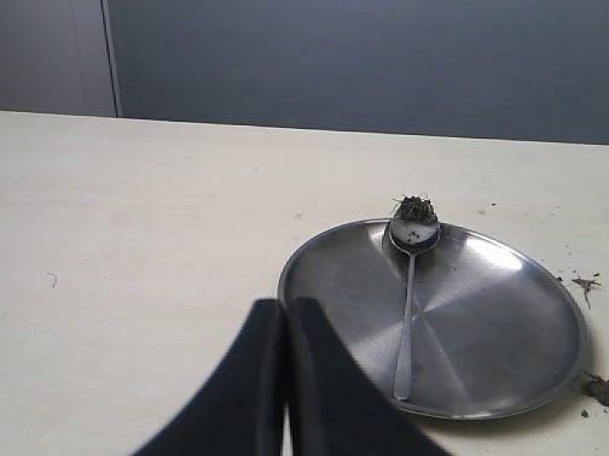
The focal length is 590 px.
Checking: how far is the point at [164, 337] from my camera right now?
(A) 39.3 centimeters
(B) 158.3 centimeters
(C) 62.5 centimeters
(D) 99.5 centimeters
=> A
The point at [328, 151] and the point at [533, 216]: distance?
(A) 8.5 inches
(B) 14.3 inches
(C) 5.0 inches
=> A
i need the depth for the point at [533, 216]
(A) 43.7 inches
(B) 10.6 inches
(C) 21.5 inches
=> C
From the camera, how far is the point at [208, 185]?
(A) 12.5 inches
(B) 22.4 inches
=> B
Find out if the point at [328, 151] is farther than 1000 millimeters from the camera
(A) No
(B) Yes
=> A
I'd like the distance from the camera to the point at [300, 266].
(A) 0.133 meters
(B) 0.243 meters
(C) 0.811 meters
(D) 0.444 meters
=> D
